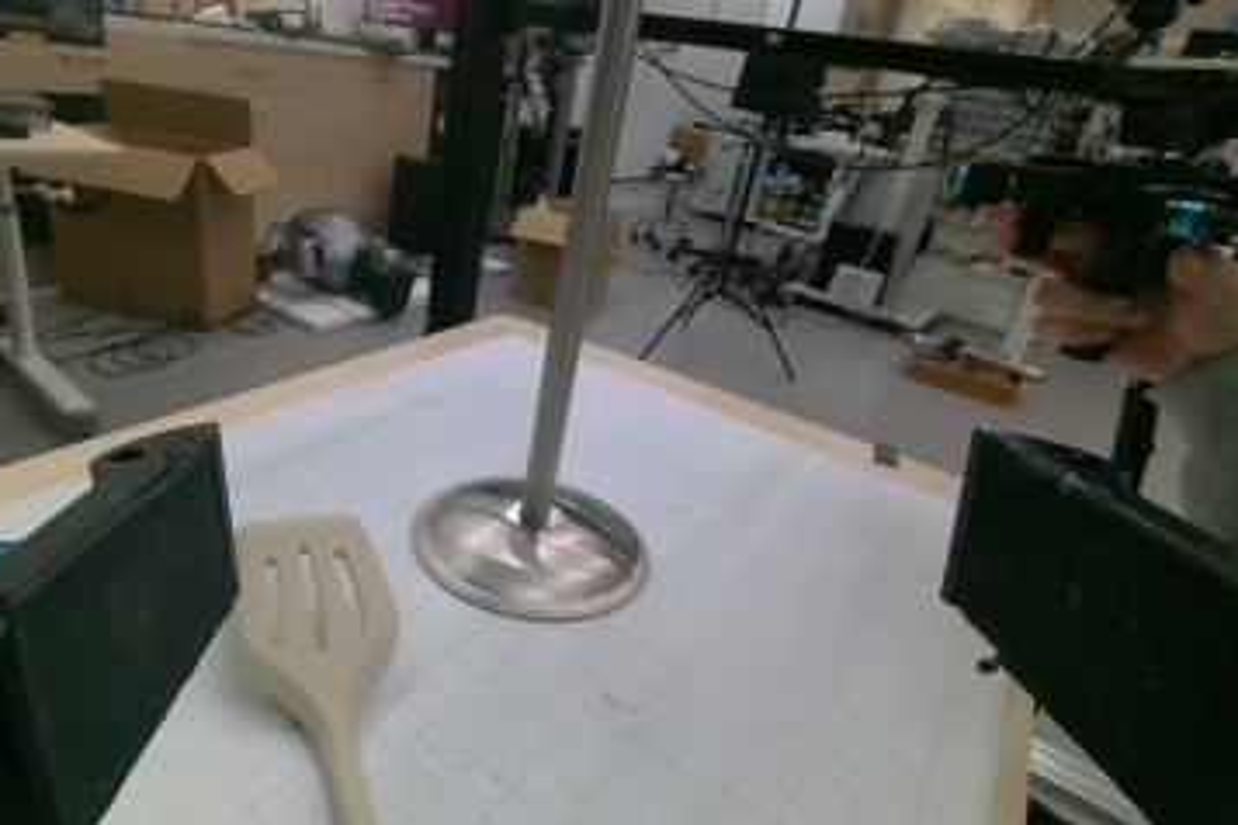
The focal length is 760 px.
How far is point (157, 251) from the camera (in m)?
2.267
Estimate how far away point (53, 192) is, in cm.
176.9
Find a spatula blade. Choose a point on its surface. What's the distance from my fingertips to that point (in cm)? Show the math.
Where the fingertips would meet: pixel (577, 465), depth: about 11.4 cm
Spatula blade: pixel (306, 608), depth: about 37.8 cm
Forward = object depth - fingertip depth = 37.8 - 11.4 = 26.4 cm
Right of the fingertips: about -11.3 cm
Down from the fingertips: about 8.9 cm
Distance = sqrt(forward^2 + right^2 + down^2) = sqrt(26.4^2 + (-11.3)^2 + 8.9^2) = 30.1 cm
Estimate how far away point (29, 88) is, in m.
2.218
